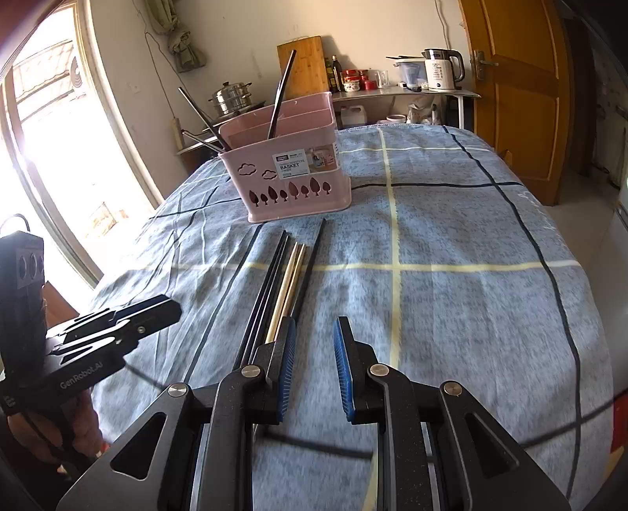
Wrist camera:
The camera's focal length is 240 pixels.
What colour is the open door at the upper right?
Orange-brown
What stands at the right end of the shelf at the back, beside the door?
An electric kettle
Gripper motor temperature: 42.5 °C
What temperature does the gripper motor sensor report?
42.5 °C
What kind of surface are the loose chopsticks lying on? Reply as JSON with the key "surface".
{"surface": "cloth-covered table"}
distance from camera to the tablecloth seen at (451, 243)? In cm, please.
21.0
